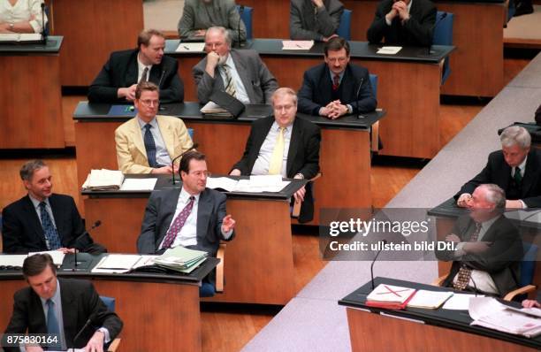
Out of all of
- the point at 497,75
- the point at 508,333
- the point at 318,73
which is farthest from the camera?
the point at 497,75

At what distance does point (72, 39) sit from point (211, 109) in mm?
4675

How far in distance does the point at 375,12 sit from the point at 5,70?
3638 mm

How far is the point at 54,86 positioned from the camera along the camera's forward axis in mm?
17172

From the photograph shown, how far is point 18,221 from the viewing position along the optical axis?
41.4 ft

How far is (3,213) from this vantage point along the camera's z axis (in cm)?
1260

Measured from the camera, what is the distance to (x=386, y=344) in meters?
10.6

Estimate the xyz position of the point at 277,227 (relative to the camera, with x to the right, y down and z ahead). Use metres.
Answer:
(0.04, 0.30, 12.98)

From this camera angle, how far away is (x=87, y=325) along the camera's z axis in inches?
424

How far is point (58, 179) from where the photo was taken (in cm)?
1670

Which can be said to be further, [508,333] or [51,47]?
[51,47]

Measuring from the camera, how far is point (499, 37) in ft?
60.1

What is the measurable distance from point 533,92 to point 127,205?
6.09 meters

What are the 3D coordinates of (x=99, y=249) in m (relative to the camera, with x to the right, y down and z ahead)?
(-0.96, 0.41, 12.41)

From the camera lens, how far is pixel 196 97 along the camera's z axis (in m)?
17.2

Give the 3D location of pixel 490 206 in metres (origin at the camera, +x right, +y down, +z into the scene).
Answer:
(1.13, 0.16, 11.41)

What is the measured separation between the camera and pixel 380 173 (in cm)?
1667

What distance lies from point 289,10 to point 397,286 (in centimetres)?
959

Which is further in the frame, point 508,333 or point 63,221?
point 63,221

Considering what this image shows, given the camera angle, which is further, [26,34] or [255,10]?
[255,10]

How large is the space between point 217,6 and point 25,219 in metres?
5.62

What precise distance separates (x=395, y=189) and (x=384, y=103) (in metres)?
0.89

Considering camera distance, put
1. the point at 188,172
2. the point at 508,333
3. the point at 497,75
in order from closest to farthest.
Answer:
the point at 508,333, the point at 188,172, the point at 497,75
